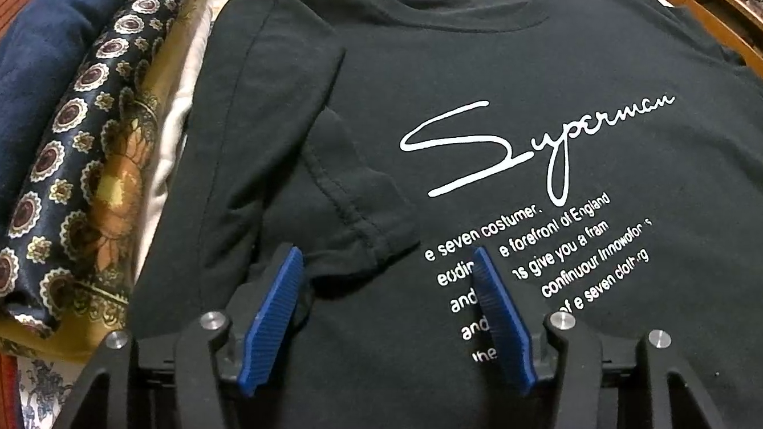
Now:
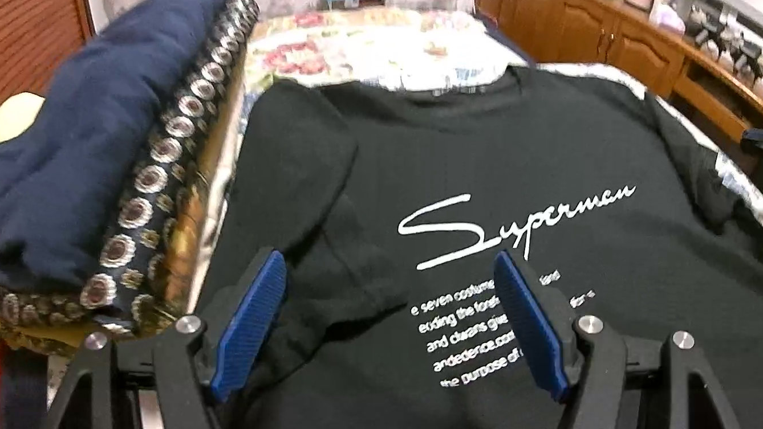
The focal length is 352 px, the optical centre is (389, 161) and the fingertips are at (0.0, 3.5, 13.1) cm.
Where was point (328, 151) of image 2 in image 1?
[308, 60]
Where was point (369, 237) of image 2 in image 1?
[362, 158]
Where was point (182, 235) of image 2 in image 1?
[117, 183]
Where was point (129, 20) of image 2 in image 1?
out of view
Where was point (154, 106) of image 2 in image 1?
[85, 32]
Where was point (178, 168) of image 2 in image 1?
[104, 96]
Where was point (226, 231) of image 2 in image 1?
[182, 172]
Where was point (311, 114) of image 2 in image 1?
[287, 20]
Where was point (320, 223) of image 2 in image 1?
[298, 145]
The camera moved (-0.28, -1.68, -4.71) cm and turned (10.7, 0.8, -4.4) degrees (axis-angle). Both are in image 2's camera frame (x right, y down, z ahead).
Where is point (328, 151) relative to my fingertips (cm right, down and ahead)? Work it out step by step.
Match in image 1: (308, 60)
Lens distortion: too large to triangulate
Estimated depth ≈ 22.7 cm
Right of the camera = (x - centre x) * depth / focal length = (328 - 389) * 22.7 / 352 = -3.9 cm
Down from the camera = (y - centre y) * depth / focal length = (151 - 161) * 22.7 / 352 = -0.6 cm
From the fingertips = (right, down, depth) - fingertips = (-3.9, -0.6, 22.7) - (0.0, 3.5, 13.1) = (-3.9, -4.1, 9.6) cm
Between the fingers? no
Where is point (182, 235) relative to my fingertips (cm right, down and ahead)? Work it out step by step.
Match in image 1: (117, 183)
Lens distortion: too large to triangulate
Estimated depth ≈ 14.1 cm
Right of the camera ≈ -9.7 cm
Down from the camera ≈ 3.5 cm
From the fingertips = (right, down, depth) - fingertips = (-9.7, 3.5, 14.1) - (0.0, 3.5, 13.1) = (-9.7, 0.0, 1.0) cm
Between the fingers? no
